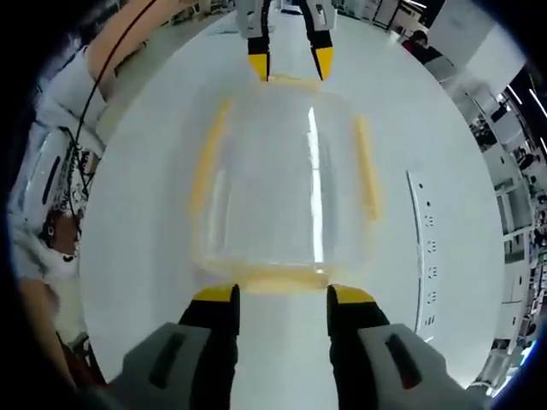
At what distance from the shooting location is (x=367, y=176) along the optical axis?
224 millimetres

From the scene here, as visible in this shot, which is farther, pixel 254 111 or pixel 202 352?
pixel 254 111

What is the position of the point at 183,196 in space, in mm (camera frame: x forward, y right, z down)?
(192, -118, -13)

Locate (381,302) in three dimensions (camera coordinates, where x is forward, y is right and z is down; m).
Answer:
(0.176, 0.122, 0.117)

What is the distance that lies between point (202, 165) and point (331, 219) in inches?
6.66

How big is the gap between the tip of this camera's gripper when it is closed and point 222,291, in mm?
58

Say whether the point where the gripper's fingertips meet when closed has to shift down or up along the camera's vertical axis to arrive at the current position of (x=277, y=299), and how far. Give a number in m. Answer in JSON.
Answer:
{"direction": "down", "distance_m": 0.039}

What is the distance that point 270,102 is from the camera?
0.249 meters

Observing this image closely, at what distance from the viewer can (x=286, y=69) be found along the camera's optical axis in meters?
0.288

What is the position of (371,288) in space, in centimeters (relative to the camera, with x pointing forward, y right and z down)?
(18.0, 10.6, 9.5)

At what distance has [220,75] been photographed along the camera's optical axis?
26.8 centimetres

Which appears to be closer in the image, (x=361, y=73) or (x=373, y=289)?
(x=373, y=289)

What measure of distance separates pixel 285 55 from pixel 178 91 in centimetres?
25.5

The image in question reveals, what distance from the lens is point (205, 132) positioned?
222 mm

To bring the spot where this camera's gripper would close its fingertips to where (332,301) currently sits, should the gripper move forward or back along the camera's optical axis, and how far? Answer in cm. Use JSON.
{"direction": "back", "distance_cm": 4.1}

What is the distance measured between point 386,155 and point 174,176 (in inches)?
12.06

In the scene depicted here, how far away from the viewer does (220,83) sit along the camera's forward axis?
26.0 cm

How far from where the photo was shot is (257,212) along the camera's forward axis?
19.5 cm

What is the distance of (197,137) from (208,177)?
71 mm

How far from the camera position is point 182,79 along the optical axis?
0.866 feet

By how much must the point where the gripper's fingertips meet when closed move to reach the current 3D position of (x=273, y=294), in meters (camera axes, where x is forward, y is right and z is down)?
(0.044, -0.020, 0.034)

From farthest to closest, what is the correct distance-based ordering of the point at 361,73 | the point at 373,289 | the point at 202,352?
the point at 361,73, the point at 373,289, the point at 202,352

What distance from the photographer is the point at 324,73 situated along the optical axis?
167 millimetres

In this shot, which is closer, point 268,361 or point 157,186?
point 268,361

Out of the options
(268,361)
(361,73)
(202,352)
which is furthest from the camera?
(361,73)

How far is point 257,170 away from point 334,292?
16.2 centimetres
